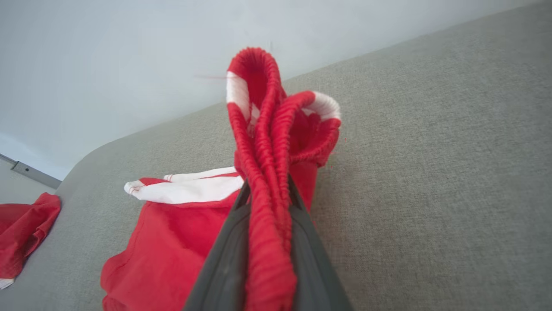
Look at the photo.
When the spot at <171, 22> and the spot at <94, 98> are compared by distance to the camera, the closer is the spot at <171, 22>.
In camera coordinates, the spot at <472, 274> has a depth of 4.4 in.
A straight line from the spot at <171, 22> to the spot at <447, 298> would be 19.7 in long.
